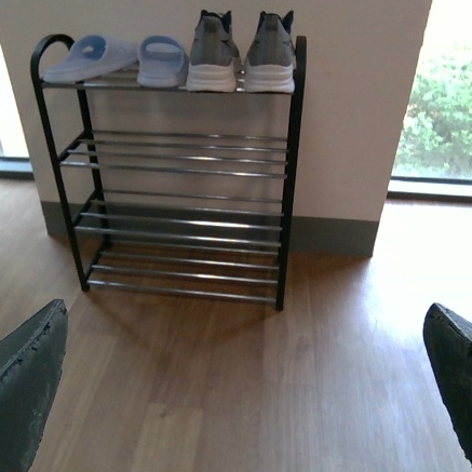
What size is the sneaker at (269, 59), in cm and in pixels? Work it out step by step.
Real size ≈ 12.5 cm
Endpoints: (269, 13), (269, 91)
Apparent size = 91 - 13 = 78 px
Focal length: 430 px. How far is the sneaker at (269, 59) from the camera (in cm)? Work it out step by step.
Distance = focal length · real size / apparent size = 430 · 12.5 / 78 = 68.9 cm
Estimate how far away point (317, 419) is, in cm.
78.3
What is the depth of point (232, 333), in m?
0.954
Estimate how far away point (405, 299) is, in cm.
102.6
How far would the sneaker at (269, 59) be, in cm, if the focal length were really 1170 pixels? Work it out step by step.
Distance = focal length · real size / apparent size = 1170 · 12.5 / 78 = 187.5 cm
